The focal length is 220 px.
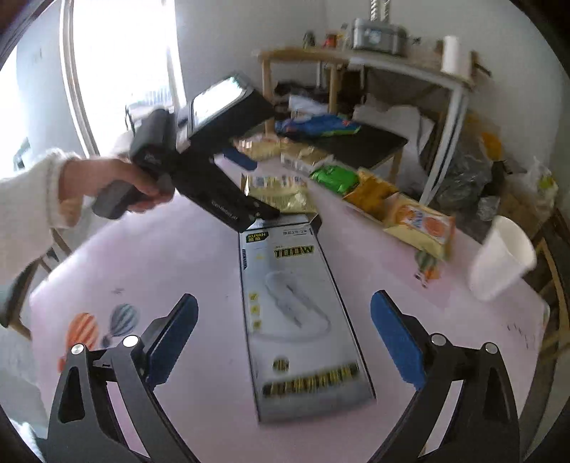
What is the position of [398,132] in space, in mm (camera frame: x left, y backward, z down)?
(-753, -1170, -669)

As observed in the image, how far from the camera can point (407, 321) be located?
7.7 cm

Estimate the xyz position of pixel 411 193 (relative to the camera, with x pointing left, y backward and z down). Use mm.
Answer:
(-723, -1063, -238)

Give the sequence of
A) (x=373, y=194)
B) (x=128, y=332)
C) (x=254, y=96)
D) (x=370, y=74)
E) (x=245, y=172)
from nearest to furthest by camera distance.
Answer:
1. (x=254, y=96)
2. (x=128, y=332)
3. (x=373, y=194)
4. (x=245, y=172)
5. (x=370, y=74)

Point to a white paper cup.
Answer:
(499,264)

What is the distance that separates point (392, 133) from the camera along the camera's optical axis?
66.0 centimetres

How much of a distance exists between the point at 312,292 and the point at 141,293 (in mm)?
181

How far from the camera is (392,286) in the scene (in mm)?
195

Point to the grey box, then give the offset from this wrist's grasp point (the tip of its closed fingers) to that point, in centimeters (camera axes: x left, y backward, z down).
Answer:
(303, 321), offset (-1.4, -2.2, 2.6)

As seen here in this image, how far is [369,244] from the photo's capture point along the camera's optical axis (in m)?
0.233

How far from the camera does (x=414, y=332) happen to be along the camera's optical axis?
0.230ft

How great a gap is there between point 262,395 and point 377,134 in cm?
76.4

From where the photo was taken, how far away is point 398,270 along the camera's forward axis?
20.8 centimetres

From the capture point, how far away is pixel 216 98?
13.6 cm

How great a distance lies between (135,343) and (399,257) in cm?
24.5

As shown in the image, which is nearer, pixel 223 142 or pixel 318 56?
pixel 223 142

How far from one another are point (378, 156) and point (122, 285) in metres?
0.634

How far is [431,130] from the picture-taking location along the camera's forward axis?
1075mm
